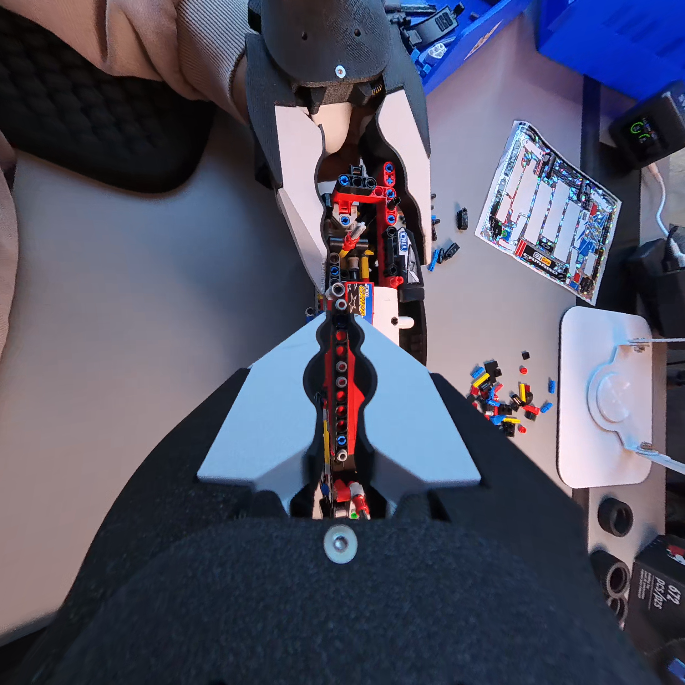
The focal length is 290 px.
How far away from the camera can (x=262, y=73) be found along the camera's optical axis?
14.8 cm

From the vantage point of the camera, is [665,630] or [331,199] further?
[665,630]

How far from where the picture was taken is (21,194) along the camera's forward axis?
0.219 m

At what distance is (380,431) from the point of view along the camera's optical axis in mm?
75

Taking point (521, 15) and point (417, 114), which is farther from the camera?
point (521, 15)

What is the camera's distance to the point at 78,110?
0.215 metres

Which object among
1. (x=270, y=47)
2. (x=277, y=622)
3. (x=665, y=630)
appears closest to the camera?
(x=277, y=622)

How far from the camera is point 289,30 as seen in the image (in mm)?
145

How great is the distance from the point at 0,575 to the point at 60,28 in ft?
1.271

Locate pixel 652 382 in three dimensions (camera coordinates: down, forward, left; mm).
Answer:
(56, 402, -434)

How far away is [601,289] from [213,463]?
0.503 metres

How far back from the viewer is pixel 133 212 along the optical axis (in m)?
0.239

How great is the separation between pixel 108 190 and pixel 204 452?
274mm

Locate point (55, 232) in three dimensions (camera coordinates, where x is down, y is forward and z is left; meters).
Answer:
(-0.085, 0.224, 0.224)

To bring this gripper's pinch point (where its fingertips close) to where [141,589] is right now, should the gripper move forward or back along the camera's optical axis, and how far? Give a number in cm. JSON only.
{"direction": "back", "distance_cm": 10.9}

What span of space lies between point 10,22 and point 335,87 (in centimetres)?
25.2

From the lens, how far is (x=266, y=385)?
89 millimetres

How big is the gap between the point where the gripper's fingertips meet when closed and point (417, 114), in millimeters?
134

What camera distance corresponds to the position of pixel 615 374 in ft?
1.211

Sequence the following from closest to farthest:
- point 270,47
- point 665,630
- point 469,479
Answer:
point 469,479
point 270,47
point 665,630

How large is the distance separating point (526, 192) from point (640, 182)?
0.216 metres

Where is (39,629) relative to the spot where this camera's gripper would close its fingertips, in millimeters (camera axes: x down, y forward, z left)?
(226, 59, 223)

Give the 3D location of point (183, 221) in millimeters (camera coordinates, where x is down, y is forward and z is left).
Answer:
(-105, 250, 138)

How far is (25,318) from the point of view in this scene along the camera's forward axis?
8.54 inches

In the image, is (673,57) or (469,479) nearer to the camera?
(469,479)

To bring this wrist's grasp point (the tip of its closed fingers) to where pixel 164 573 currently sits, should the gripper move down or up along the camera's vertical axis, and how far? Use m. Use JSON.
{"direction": "down", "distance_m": 0.051}

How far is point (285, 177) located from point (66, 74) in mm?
212
